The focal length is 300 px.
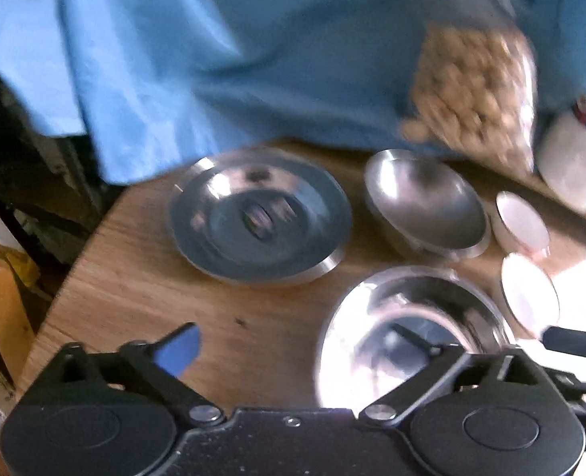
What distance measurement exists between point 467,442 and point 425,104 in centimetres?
27.6

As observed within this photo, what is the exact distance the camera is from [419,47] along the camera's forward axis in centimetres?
26.8

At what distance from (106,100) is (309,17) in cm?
21.8

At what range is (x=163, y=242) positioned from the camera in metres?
0.247

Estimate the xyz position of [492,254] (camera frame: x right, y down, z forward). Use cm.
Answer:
(22.1, 1.5, 27.9)

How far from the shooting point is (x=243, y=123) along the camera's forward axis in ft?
1.079

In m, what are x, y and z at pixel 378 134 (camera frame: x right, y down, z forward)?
(0.090, -0.110, 0.295)

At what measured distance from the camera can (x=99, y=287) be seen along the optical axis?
211 millimetres

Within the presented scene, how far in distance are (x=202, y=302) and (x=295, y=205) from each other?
4.94 inches

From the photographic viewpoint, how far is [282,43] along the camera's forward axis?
0.953 ft

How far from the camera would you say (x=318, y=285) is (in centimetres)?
23.6

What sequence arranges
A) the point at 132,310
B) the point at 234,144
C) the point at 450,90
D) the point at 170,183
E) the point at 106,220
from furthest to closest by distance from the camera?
the point at 234,144, the point at 170,183, the point at 106,220, the point at 450,90, the point at 132,310

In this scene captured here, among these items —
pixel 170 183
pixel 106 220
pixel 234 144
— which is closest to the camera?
pixel 106 220

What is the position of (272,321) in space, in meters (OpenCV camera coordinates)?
(-0.015, 0.061, 0.214)

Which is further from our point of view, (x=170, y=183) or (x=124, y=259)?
(x=170, y=183)

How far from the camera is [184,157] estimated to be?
1.022 feet

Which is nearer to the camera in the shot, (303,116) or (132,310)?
(132,310)

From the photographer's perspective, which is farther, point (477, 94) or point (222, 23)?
point (222, 23)

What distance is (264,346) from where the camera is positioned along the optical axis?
201 millimetres

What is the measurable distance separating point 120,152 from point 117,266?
10.9cm

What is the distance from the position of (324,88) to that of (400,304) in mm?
254

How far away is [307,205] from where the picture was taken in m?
0.282

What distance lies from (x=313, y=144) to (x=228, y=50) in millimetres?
154
